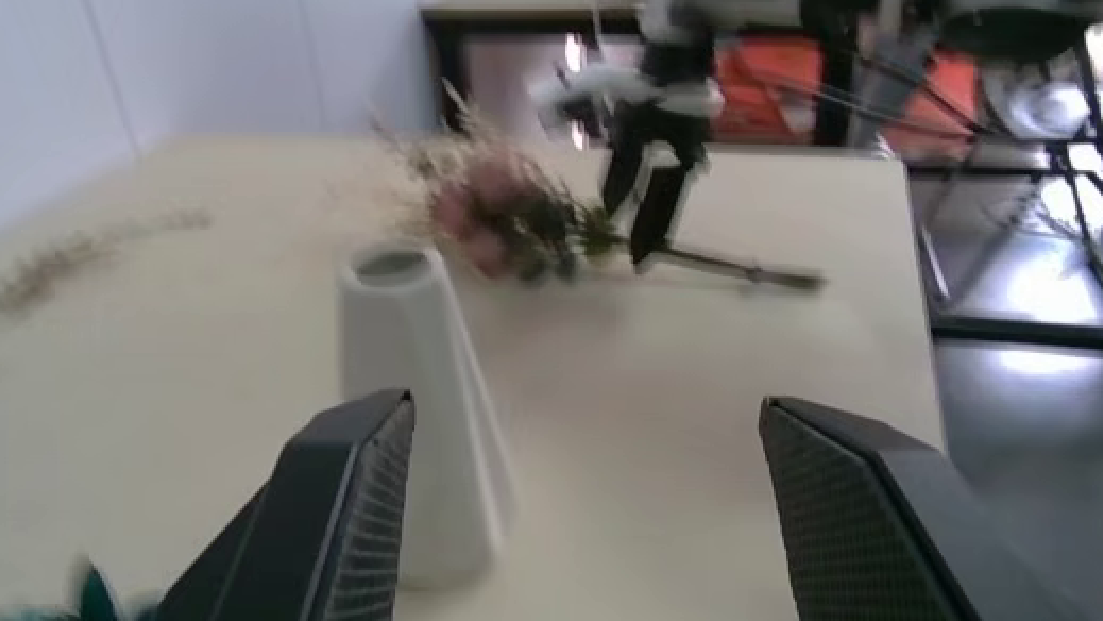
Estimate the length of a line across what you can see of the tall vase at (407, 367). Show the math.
Physical size ≈ 14.2 cm
Endpoints: (370, 247), (472, 576)
Apparent size = sqrt((472 - 370)^2 + (576 - 247)^2) = 344 px
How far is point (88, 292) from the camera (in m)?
0.653
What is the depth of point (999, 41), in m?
0.405
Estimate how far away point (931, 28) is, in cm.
41.5
